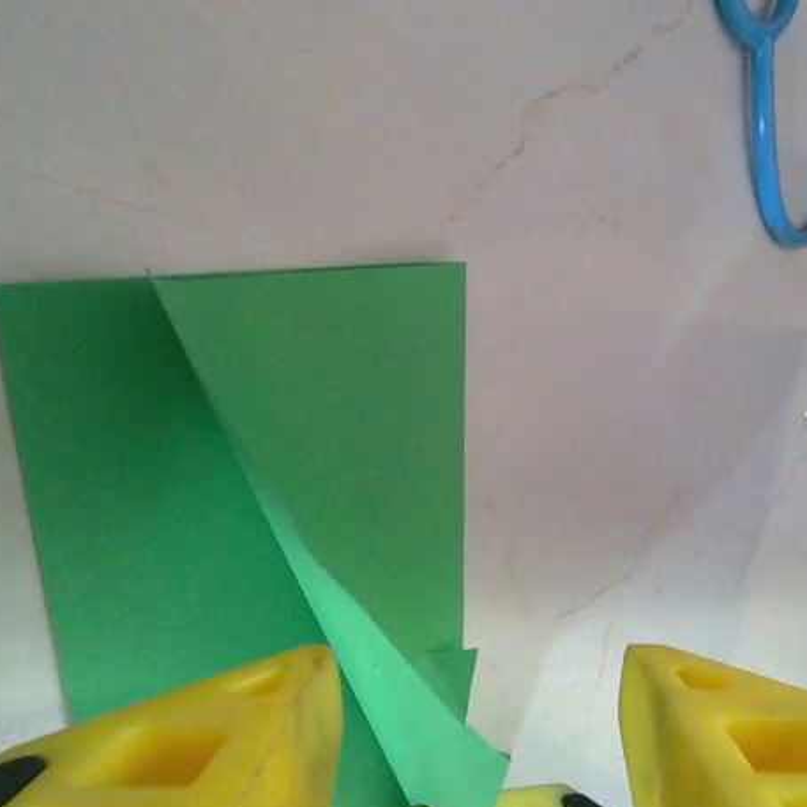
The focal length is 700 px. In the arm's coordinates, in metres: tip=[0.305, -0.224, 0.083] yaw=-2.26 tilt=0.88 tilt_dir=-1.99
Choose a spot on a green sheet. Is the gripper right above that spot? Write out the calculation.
Green sheet: at (309, 424)
Where the gripper would land: (220, 551)
Offset right in the image ≈ 0.023 m
Offset up in the image ≈ 0.021 m
Image right, in the arm's axes = (cos(yaw), sin(yaw)) = (cos(-2.26), sin(-2.26)) = (-0.636, -0.772)
Image up, in the arm's axes = (-sin(yaw), cos(yaw)) = (0.772, -0.636)
Move = offset right × image right + offset up × image up = 0.023 × (-0.636, -0.772) + 0.021 × (0.772, -0.636) = (0.002, -0.031) m
Goal = tip + move = (0.305, -0.224) + (0.002, -0.031) = (0.307, -0.255) m
Distance to move = √(0.002² + (-0.031)²) = 0.031 m
Lined up (within 0.02 m)? 0.031 ≥ 0.02, so no
